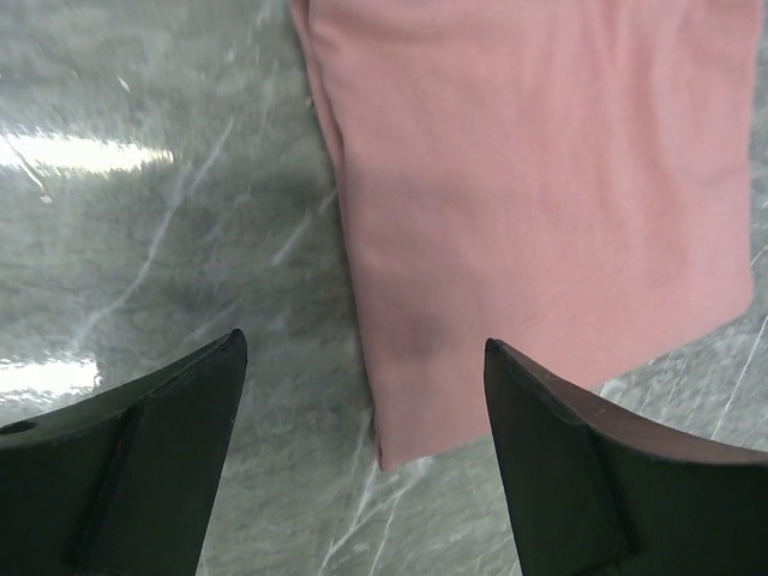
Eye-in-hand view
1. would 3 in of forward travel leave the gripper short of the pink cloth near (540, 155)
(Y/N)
Y
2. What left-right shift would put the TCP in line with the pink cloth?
right: 3.3 in
